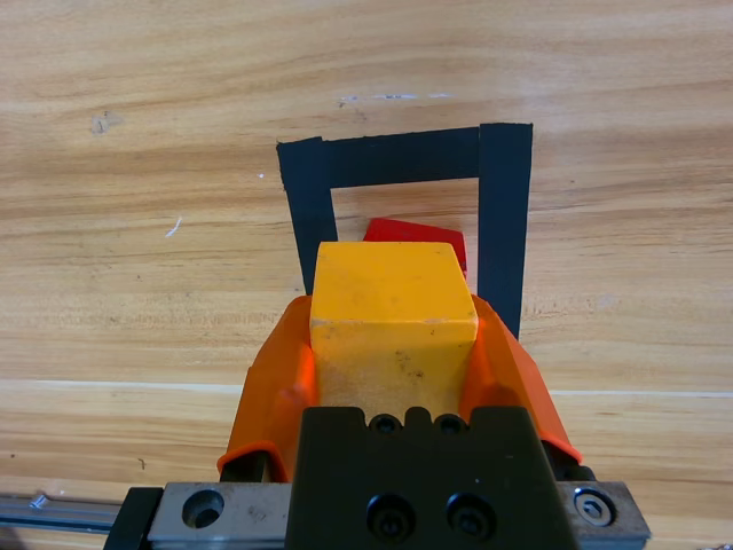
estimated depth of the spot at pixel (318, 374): 12.3 centimetres
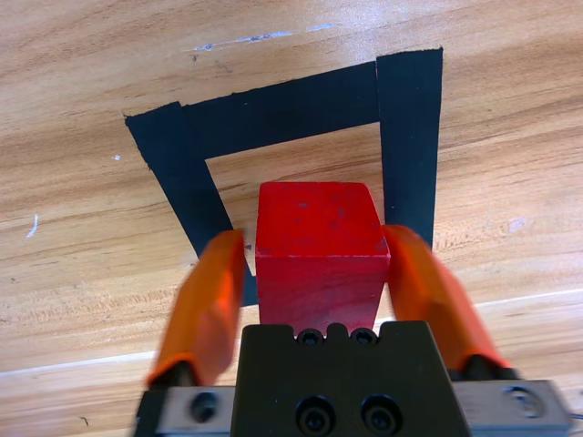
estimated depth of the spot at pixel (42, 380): 22.0 centimetres
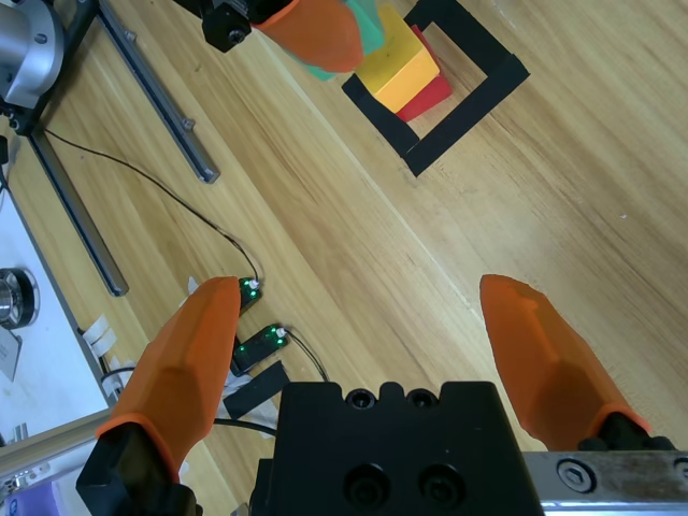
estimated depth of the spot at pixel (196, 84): 42.1 centimetres
